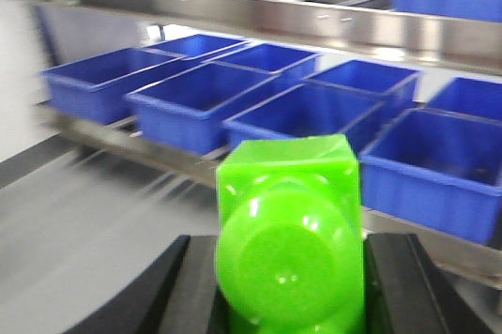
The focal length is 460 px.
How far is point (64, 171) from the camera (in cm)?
223.6
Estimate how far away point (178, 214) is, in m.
1.908
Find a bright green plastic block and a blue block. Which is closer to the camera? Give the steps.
Bright green plastic block: at (291, 242), depth: about 9.4 cm
Blue block: at (88, 87), depth: about 167.9 cm
Depths: 9.4 < 167.9
Closer to the camera: bright green plastic block
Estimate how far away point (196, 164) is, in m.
1.534
